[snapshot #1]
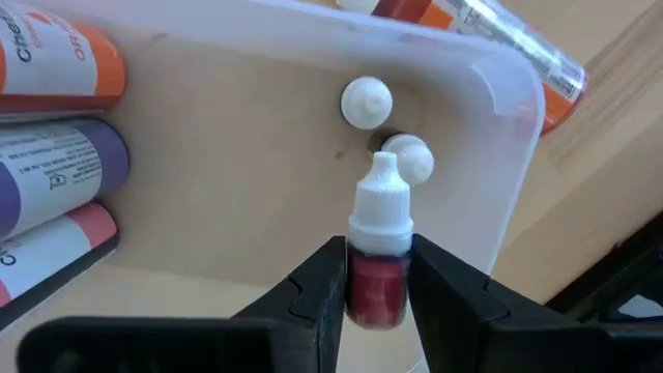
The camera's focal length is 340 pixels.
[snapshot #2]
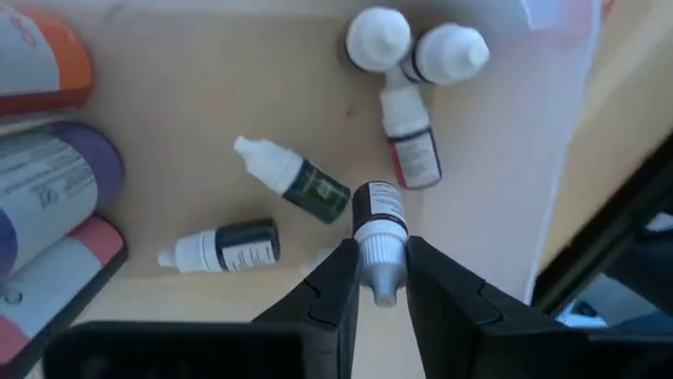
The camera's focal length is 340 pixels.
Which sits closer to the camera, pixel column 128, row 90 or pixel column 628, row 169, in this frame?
pixel column 128, row 90
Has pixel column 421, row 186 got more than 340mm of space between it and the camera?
no
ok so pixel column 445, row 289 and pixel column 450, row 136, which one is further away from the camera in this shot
pixel column 450, row 136
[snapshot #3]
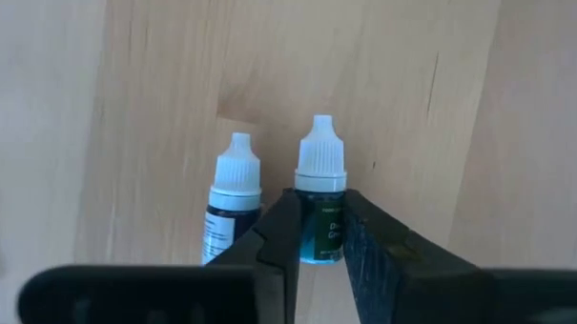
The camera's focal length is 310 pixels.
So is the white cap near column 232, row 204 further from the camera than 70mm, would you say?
yes
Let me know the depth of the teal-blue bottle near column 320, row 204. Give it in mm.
97
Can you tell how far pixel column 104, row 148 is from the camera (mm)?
117
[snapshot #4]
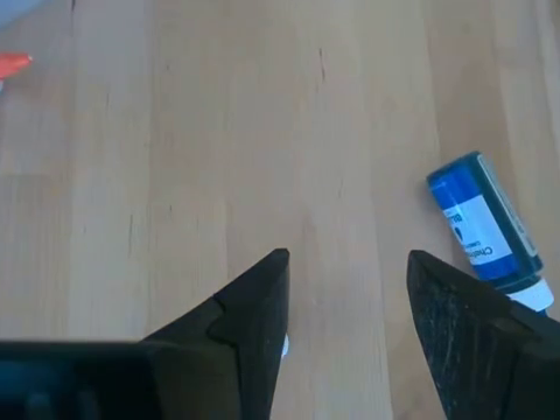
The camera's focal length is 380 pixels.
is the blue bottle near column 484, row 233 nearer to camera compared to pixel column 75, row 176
yes
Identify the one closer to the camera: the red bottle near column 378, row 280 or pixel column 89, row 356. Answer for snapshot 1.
pixel column 89, row 356
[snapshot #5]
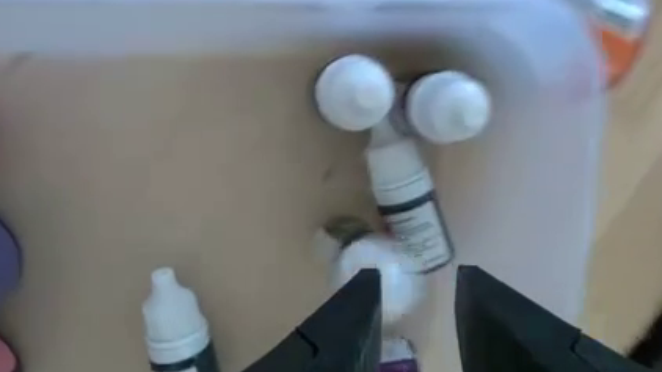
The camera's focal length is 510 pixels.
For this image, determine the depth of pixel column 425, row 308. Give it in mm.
177
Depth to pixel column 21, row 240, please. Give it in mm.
152
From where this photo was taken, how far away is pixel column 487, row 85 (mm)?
160
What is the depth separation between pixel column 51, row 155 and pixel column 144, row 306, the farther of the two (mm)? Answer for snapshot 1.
64
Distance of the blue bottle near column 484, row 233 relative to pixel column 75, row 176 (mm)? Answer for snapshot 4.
247
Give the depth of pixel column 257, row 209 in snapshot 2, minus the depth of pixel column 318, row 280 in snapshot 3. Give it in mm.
33
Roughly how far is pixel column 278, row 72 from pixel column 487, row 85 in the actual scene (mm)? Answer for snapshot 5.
66
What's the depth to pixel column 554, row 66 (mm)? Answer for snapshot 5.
107
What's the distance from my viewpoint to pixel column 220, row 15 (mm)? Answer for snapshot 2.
123
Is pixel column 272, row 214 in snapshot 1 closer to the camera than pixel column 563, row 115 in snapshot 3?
no
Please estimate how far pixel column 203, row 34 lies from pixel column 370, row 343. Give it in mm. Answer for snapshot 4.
228
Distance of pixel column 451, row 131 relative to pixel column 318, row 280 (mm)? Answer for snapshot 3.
75
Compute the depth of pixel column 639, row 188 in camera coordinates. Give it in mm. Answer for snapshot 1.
172
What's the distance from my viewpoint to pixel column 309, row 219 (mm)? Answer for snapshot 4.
238
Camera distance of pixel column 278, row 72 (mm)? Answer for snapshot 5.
153
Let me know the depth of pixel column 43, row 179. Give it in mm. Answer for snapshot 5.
150
